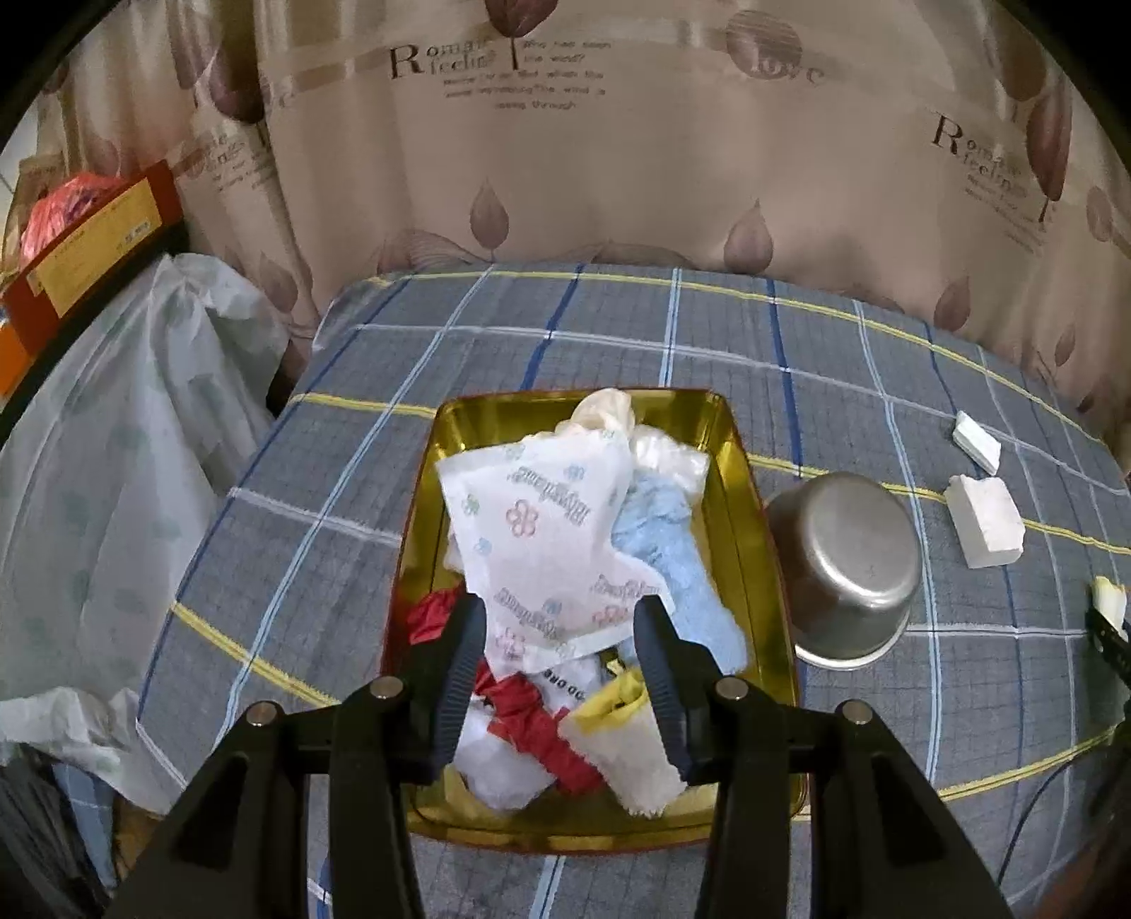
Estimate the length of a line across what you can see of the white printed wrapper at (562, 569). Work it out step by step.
Physical size ~ 9.7 cm
Opposite edges: (528, 437), (585, 654)
Size in the image = sqrt((585 - 528)**2 + (654 - 437)**2) = 224 px
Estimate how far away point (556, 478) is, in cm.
17.1
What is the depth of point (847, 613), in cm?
17.8
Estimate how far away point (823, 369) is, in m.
0.327
